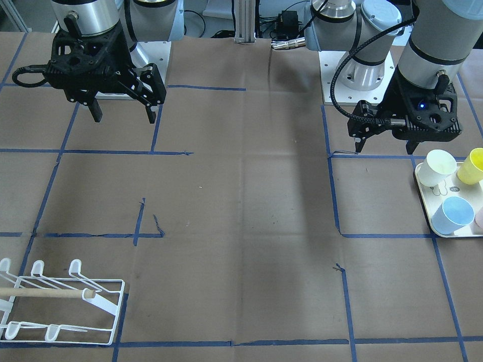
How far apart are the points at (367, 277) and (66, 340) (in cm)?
66.1
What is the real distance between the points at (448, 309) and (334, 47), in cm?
72.0
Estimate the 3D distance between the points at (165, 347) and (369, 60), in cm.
90.5
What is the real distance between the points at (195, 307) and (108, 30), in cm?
56.5
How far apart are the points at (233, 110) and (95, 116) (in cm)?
50.2
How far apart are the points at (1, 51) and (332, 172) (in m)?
1.120
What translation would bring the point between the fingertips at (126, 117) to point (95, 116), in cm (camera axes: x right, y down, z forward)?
-4.4, 0.1, -1.8
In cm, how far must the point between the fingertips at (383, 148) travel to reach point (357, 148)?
5.0
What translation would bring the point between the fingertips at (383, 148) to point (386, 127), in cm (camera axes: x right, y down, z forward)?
-1.8, -2.6, -7.1
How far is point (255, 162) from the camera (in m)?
0.959
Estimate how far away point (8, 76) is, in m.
1.079
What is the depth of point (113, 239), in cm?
83.3
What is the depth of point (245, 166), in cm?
95.2
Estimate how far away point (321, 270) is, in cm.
82.2
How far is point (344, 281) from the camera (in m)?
0.809
